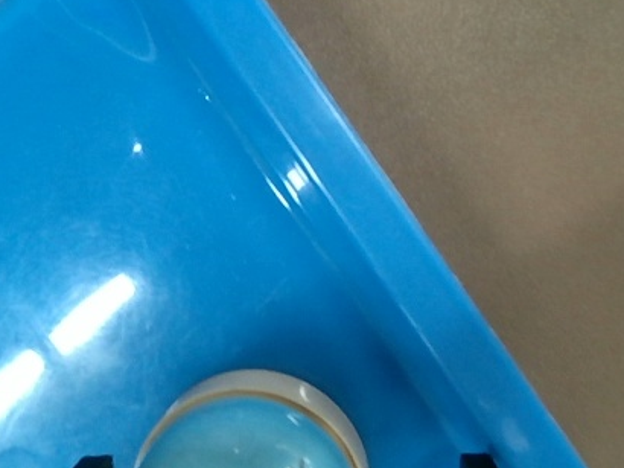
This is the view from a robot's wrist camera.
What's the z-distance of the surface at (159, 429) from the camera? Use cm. 15.4
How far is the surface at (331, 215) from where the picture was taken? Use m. 0.137
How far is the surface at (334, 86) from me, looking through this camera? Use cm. 16.3
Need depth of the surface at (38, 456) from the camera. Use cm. 17.5
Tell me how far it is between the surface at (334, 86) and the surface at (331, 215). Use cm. 4.4
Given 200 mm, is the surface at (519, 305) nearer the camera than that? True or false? true
